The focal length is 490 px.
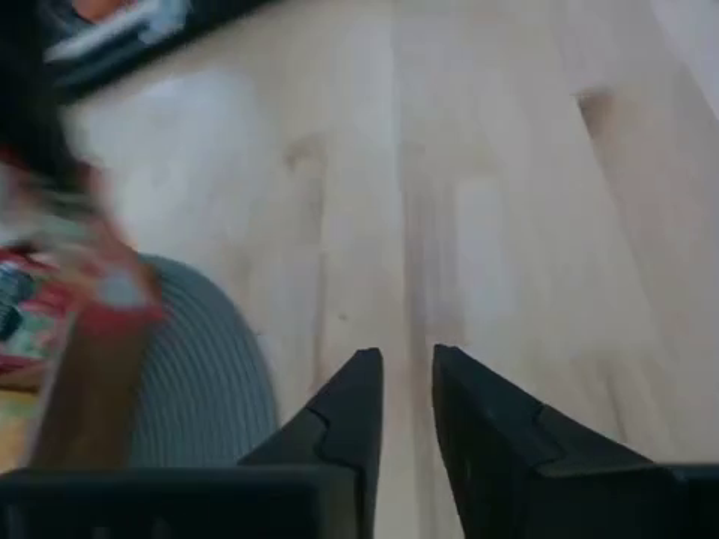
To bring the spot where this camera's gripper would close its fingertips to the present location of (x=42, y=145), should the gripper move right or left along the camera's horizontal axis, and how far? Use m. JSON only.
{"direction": "left", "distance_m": 0.125}

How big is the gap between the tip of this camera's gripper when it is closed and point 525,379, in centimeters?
9.3

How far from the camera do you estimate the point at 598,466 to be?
5.7cm

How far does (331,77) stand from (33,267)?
229mm

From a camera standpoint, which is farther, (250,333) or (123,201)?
(123,201)

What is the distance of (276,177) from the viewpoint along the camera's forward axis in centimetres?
31.8

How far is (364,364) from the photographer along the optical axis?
94 mm

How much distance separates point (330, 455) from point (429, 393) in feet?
0.469

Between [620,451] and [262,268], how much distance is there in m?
0.236

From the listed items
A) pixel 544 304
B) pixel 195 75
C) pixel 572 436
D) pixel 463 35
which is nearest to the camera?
pixel 572 436

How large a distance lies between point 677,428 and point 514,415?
0.119m

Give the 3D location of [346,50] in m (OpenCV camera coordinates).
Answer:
(-0.010, -0.165, 0.365)

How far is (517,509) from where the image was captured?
6.2cm

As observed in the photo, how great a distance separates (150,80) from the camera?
49.6 centimetres

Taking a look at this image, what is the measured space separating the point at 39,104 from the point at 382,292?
0.154 m

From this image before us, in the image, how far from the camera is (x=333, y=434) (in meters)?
0.066

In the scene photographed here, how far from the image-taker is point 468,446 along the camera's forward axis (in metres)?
0.080

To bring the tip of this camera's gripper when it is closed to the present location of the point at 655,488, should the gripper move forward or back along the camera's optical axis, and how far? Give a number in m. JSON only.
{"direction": "back", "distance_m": 0.072}

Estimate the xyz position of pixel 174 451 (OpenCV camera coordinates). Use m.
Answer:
(-0.092, 0.091, 0.239)

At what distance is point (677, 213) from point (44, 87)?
23.6cm

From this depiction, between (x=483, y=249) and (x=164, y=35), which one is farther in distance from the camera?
(x=164, y=35)

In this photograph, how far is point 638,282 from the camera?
182mm

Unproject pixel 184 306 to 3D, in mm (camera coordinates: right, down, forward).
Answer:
(-105, 22, 291)

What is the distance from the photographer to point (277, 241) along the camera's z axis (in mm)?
285

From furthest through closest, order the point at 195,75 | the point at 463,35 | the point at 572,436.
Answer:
the point at 195,75 > the point at 463,35 > the point at 572,436

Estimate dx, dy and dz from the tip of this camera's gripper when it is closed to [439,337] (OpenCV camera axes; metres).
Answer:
(0.024, 0.009, 0.098)

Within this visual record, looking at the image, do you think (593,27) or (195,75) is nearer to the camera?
(593,27)
